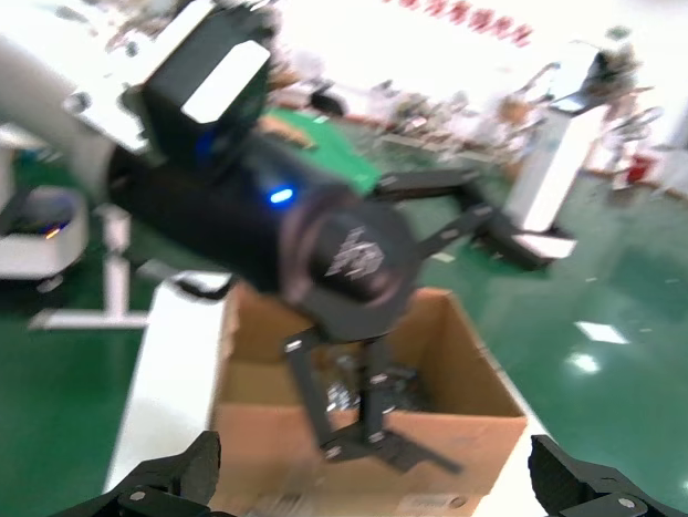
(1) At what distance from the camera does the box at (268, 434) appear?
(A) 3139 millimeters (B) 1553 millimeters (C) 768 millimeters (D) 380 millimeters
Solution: D
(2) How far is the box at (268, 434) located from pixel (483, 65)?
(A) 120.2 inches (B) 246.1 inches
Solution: B
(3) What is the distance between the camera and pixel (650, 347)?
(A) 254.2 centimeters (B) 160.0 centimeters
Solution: A
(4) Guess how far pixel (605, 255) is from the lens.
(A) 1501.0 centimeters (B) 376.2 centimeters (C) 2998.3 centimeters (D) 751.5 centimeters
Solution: B
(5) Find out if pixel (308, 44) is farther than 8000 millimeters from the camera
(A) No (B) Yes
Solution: A
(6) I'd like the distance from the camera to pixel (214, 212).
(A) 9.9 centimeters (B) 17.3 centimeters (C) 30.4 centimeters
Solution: B
